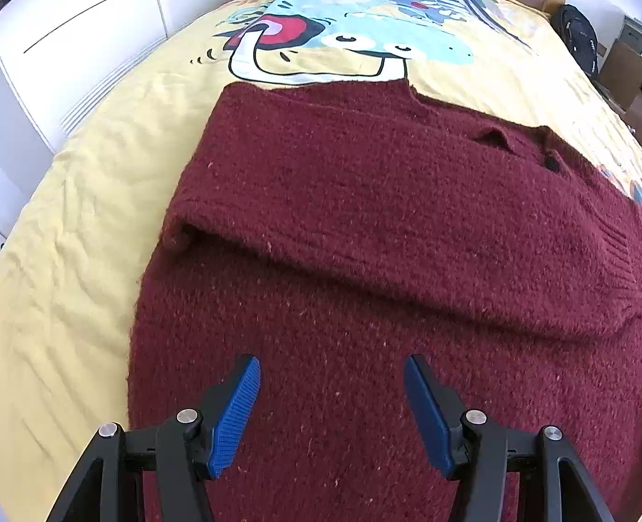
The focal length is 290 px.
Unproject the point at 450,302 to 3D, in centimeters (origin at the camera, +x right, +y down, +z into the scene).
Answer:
(6.8, 2.1, 13.9)

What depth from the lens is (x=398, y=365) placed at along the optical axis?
0.447 feet

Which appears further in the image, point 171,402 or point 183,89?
point 183,89

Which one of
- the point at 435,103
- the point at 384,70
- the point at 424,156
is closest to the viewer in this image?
the point at 424,156

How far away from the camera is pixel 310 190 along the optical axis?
0.573ft

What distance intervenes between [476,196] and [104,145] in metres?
0.40

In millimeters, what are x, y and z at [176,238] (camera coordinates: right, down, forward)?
(-85, -15, 153)

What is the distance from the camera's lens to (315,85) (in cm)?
24.3

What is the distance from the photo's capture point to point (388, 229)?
16.4 centimetres

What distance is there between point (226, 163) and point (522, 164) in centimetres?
23.0

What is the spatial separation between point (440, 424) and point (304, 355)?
0.08 meters

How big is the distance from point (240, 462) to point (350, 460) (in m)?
0.06

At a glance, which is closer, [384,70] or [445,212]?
[445,212]

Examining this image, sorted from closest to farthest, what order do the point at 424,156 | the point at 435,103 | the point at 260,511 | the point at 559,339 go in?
the point at 260,511 → the point at 559,339 → the point at 424,156 → the point at 435,103

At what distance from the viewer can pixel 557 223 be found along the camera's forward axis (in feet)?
0.55

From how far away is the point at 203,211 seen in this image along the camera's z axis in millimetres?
146

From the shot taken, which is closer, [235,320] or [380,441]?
[380,441]

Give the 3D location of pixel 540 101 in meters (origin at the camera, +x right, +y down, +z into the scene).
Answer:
(0.341, -0.264, 0.302)

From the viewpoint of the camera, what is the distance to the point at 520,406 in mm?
120

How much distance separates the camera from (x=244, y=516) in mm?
104

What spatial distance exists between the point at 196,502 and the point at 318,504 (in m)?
0.10

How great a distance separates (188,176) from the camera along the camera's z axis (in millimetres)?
167

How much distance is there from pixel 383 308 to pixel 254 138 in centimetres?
14.6
